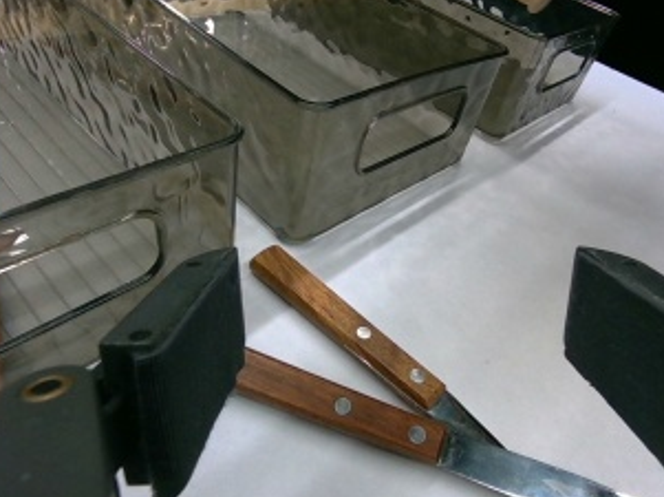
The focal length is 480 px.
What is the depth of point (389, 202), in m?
0.273
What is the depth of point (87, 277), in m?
0.192
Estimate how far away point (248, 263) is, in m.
0.218
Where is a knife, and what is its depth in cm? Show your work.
Pixel: (276, 383)
Edges: (433, 466), (448, 426)
Size in the image = √((448 − 433)² + (466 − 426)²) = 43 px
True size ≈ 1.4 cm
Distance = focal length × true size ÷ size in the image = 480 × 1.4 ÷ 43 = 15.6 cm
